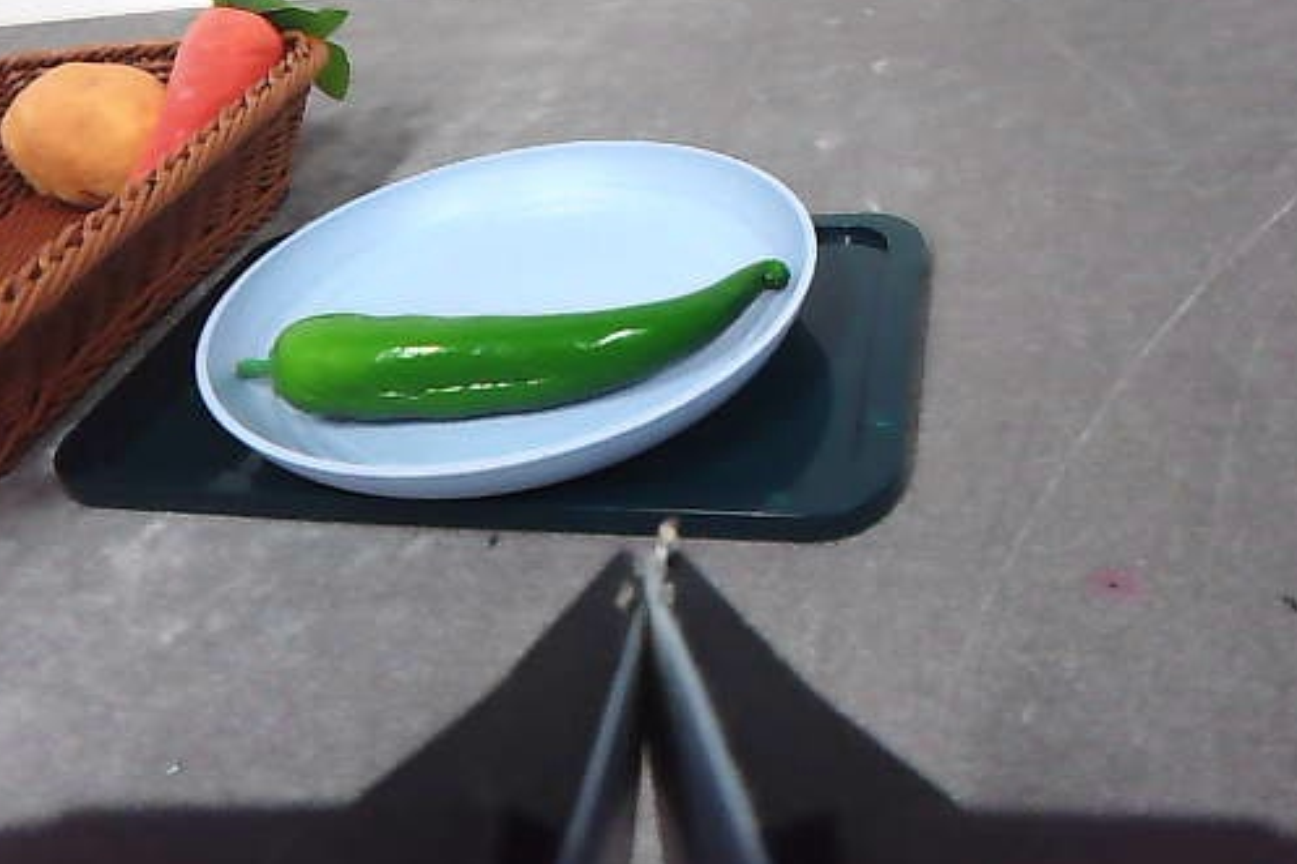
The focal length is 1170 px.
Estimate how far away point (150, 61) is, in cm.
52.2
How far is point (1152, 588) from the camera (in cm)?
27.1
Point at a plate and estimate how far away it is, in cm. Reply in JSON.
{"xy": [583, 225], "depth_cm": 43.6}
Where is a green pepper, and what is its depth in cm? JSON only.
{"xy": [379, 369], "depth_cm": 34.2}
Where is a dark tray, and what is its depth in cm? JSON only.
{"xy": [802, 460], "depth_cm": 31.8}
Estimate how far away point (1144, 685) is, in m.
0.250
